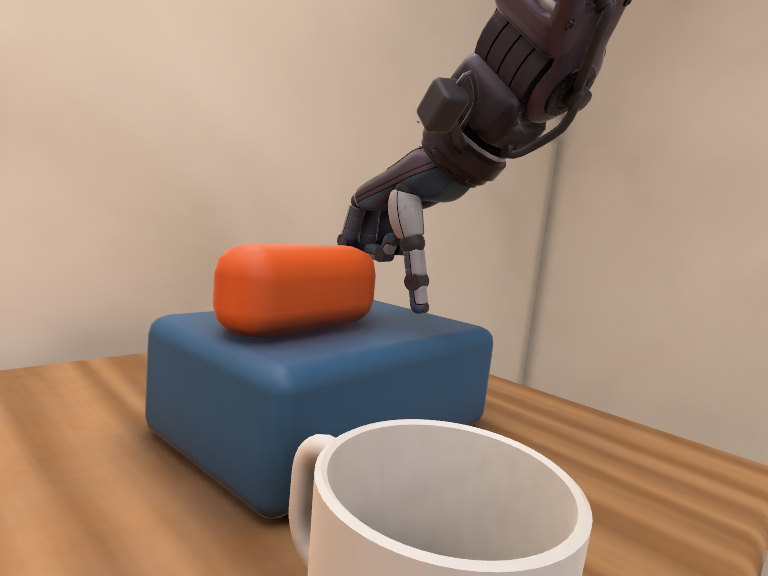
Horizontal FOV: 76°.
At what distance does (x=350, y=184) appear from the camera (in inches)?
31.53

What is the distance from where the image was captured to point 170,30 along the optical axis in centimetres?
56.2

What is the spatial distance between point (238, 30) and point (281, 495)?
1.901 ft

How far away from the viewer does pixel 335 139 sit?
763mm

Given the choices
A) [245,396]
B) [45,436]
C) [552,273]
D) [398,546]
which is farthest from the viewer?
[552,273]

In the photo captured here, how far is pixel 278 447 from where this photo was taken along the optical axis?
0.854 ft

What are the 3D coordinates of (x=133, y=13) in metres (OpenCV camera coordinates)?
(-0.273, -0.299, 0.532)

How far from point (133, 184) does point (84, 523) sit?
411 mm

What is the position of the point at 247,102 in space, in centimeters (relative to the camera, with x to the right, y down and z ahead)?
(-18.0, -24.5, 64.6)

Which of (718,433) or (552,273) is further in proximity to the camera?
(552,273)

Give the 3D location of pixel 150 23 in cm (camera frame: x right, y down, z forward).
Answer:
(-26.1, -29.5, 54.6)

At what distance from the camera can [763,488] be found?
14.77 inches

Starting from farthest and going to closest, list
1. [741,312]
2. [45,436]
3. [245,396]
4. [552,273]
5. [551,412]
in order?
1. [552,273]
2. [741,312]
3. [551,412]
4. [45,436]
5. [245,396]

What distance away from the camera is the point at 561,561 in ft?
0.42

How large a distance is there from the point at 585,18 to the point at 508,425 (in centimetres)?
32.7

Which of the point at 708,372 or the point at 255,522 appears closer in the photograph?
the point at 255,522

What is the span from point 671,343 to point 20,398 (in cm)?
121.6

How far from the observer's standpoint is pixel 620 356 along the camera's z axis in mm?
1215

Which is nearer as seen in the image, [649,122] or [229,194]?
[229,194]

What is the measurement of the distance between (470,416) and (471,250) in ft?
2.35

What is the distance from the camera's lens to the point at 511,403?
1.656 ft

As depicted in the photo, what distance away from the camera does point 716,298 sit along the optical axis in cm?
107.5

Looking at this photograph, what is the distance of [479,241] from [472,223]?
0.176ft
